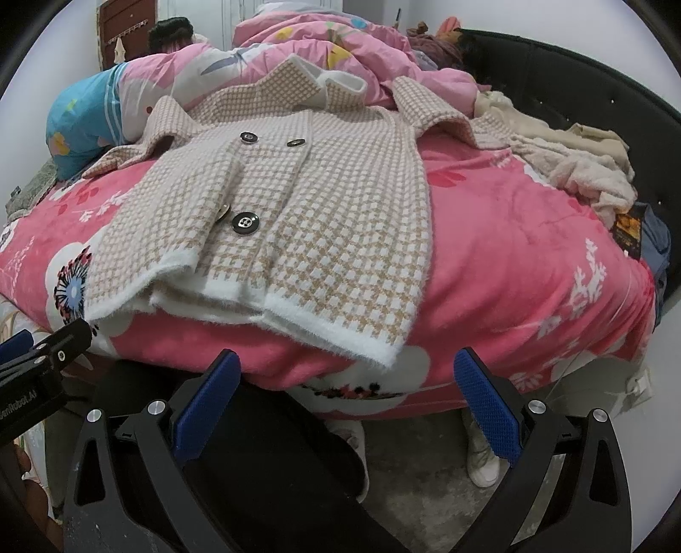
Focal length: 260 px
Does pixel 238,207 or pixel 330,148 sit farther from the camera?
pixel 330,148
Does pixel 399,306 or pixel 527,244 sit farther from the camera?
pixel 527,244
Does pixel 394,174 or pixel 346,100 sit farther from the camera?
pixel 346,100
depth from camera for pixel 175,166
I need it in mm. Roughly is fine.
332
